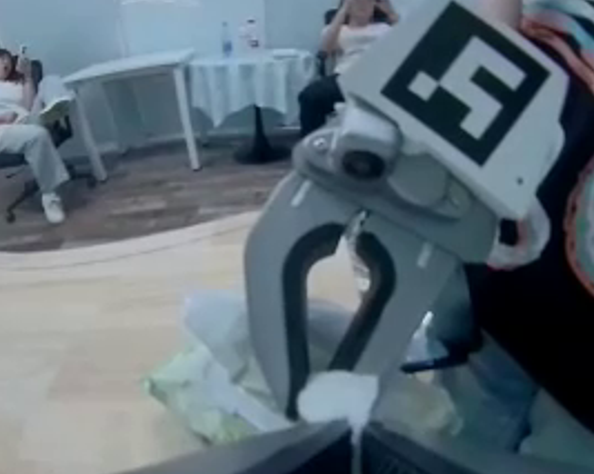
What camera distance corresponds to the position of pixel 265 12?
2.333 m

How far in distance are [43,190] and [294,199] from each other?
2402mm

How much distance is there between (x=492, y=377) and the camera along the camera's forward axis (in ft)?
1.140

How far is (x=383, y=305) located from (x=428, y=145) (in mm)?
70

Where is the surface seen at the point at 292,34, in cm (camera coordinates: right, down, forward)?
(-6.9, -156.9, 241.3)

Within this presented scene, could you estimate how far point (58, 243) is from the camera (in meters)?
1.825

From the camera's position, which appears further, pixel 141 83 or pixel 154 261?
pixel 141 83

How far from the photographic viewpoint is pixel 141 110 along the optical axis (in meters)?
2.652

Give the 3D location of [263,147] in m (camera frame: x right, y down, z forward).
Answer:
(-0.241, -0.627, 2.348)

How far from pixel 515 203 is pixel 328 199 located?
0.252 ft

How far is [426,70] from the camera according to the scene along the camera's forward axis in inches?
4.35

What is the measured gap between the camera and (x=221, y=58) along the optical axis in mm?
2064

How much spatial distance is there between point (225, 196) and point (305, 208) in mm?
1972

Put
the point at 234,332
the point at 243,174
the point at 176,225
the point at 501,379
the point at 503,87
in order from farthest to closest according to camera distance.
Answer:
the point at 243,174, the point at 176,225, the point at 501,379, the point at 234,332, the point at 503,87

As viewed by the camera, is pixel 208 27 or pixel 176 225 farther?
pixel 208 27

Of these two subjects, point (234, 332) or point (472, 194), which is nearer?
point (472, 194)

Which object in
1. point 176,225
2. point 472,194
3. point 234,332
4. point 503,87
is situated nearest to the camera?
point 503,87

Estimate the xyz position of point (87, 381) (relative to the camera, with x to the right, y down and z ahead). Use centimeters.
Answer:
(-18.2, 11.9, 25.4)

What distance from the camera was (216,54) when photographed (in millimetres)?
2306

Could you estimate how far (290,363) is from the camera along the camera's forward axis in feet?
0.453

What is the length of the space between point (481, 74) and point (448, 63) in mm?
13

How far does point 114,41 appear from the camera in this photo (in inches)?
94.41

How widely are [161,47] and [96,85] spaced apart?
1.969 feet
